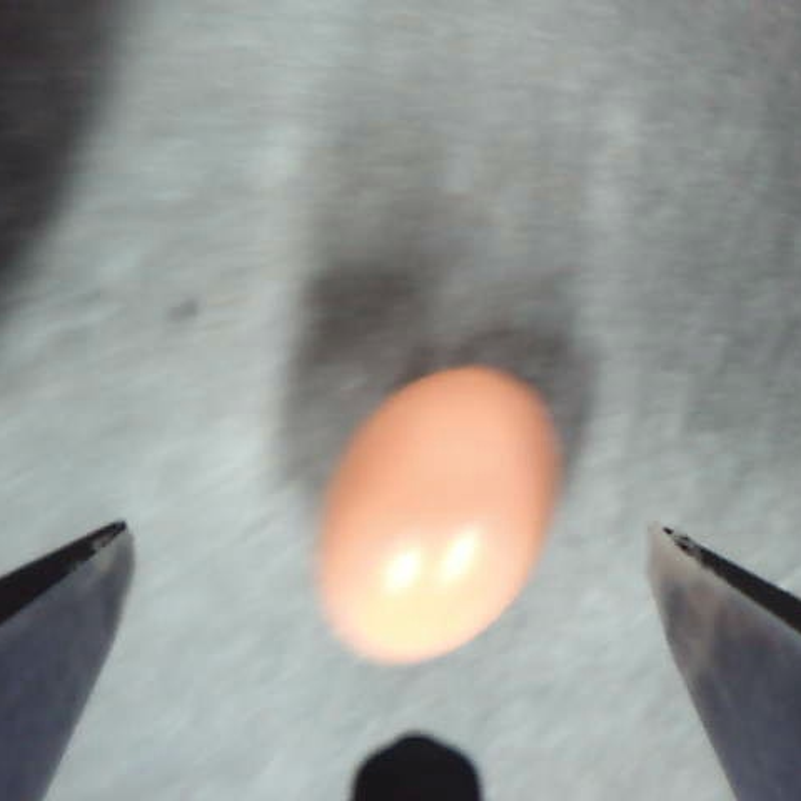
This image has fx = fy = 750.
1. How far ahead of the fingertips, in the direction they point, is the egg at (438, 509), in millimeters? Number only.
15
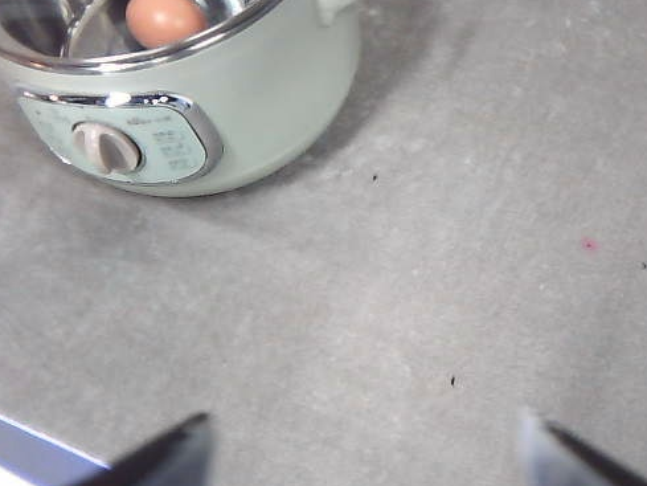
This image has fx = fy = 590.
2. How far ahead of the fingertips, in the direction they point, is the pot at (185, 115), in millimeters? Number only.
258
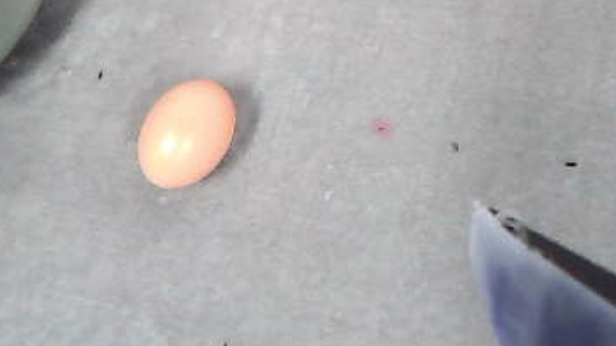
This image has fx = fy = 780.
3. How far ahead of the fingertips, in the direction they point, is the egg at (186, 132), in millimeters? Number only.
236
